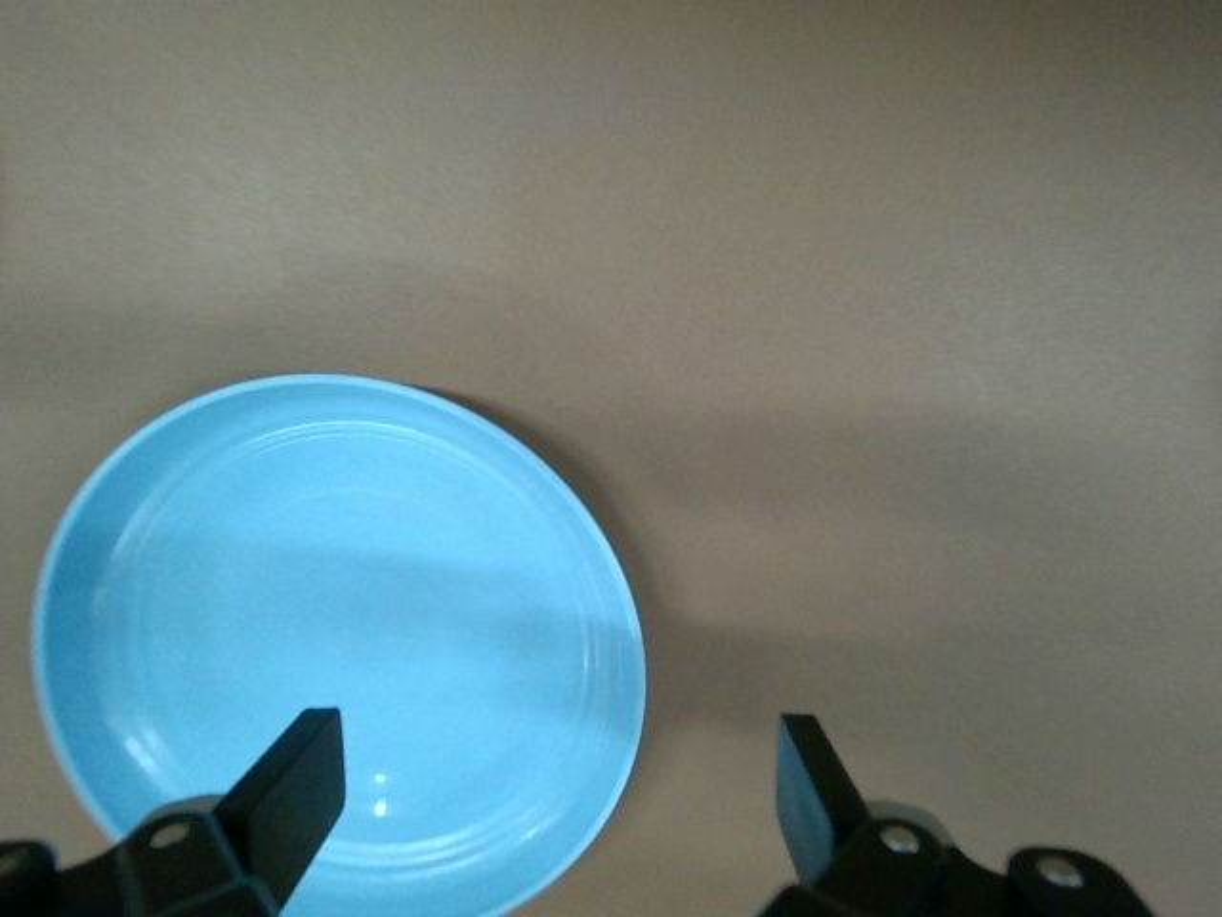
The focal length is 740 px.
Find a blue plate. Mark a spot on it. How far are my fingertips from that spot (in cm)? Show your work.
Where the fingertips would meet: at (567, 730), depth: about 16.4 cm
Blue plate: at (298, 543), depth: about 25.1 cm
Forward = object depth - fingertip depth = 25.1 - 16.4 = 8.7 cm
Right of the fingertips: about -9.7 cm
Down from the fingertips: about -3.2 cm
Distance = sqrt(forward^2 + right^2 + down^2) = sqrt(8.7^2 + (-9.7)^2 + (-3.2)^2) = 13.4 cm
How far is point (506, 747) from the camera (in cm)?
26.0
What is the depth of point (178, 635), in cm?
25.4
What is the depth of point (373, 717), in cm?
26.0
